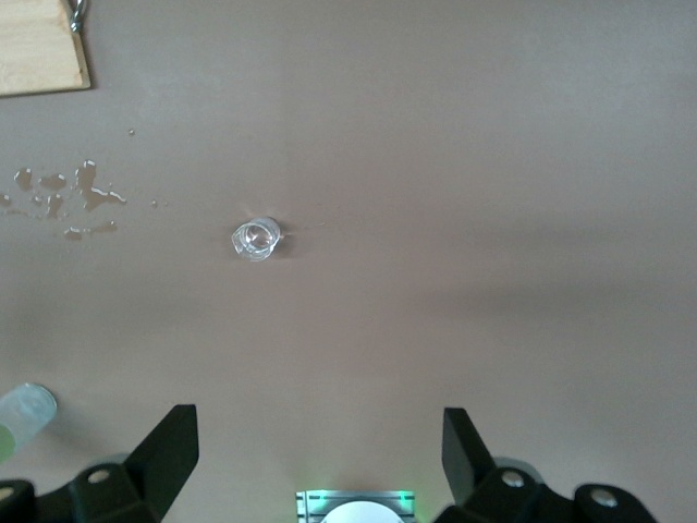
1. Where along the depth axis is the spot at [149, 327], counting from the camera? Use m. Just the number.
0.617
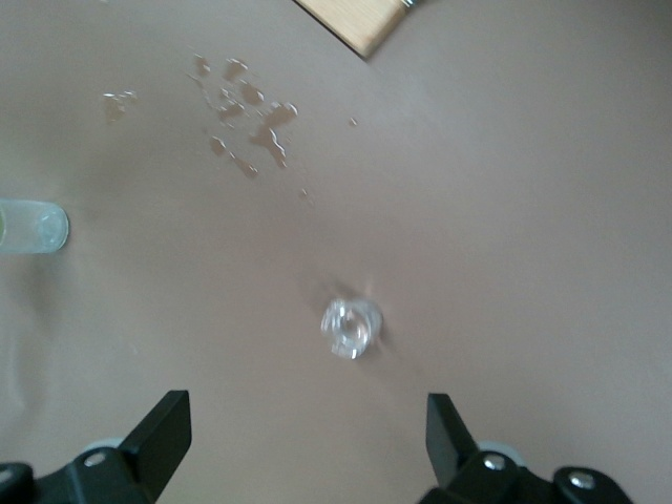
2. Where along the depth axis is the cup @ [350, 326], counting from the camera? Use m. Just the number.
0.433
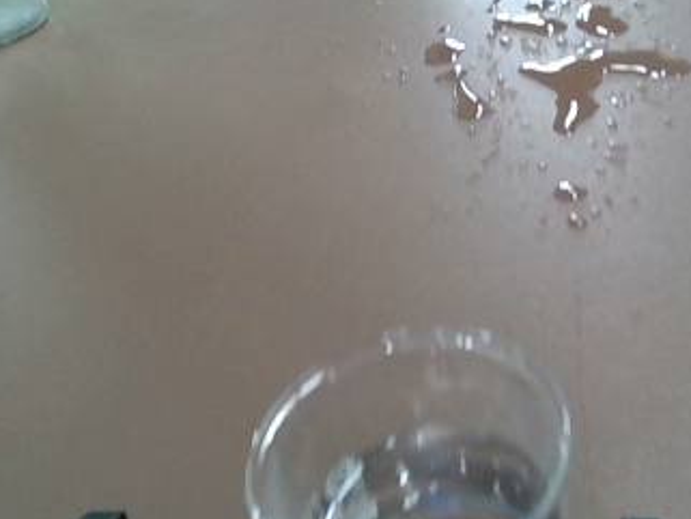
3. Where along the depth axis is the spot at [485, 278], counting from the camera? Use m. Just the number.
0.241
